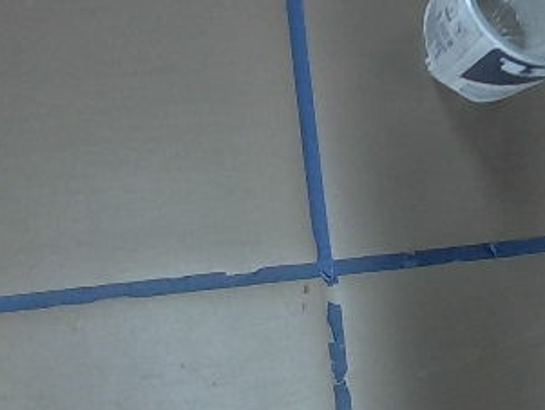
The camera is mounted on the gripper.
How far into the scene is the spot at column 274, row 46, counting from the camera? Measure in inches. 20.3
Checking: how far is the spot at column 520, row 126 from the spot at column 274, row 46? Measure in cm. 15.8
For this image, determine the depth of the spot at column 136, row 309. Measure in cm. 53.3
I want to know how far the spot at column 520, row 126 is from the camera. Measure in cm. 50.2
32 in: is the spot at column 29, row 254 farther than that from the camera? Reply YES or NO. NO
